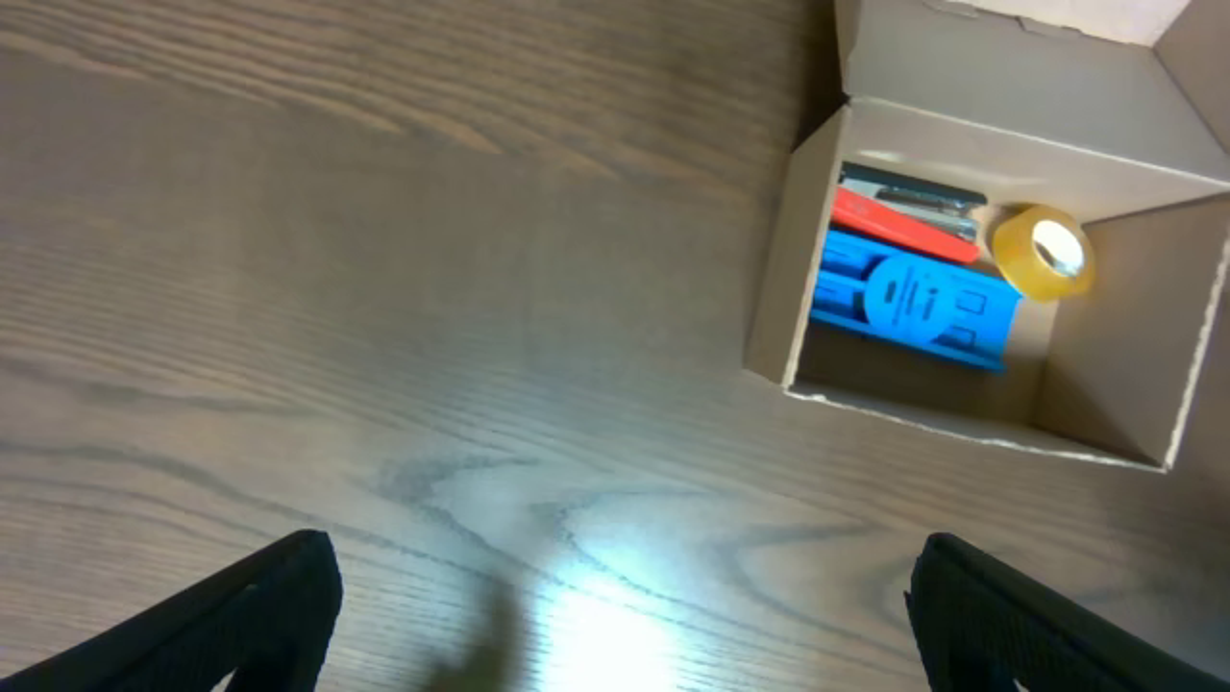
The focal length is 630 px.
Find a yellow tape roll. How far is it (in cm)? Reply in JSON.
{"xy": [1040, 243], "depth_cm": 36.4}
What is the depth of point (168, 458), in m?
0.393
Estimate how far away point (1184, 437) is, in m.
0.392
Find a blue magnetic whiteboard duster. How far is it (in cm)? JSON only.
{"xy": [898, 296], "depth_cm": 35.8}
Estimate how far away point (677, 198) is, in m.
0.384
